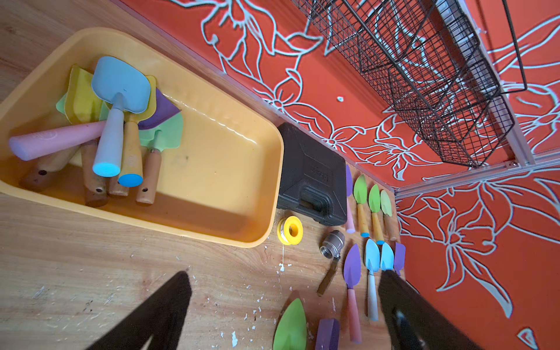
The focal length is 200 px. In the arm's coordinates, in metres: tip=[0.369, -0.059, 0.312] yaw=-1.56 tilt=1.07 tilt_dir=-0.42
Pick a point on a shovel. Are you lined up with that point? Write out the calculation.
Shovel: at (121, 85)
Spot straight below the gripper: (170, 274)
Gap right in the picture ≈ -0.132 m
Gap up in the picture ≈ 0.250 m
Picture right, in the arm's axes = (cos(yaw), sin(yaw)) = (cos(-1.56), sin(-1.56)) = (0.011, -1.000)
Picture up, in the arm's axes = (-sin(yaw), cos(yaw)) = (1.000, 0.011)
Move = gap right * picture right + gap up * picture up = -0.132 * (0.011, -1.000) + 0.250 * (1.000, 0.011) = (0.249, 0.135) m
New position = tip + move = (0.369, -0.059) + (0.249, 0.135) = (0.618, 0.076) m
Length of the move = sqrt(0.249^2 + 0.135^2) = 0.283 m
Lined up (within 0.02 m)? 0.283 >= 0.02, so no
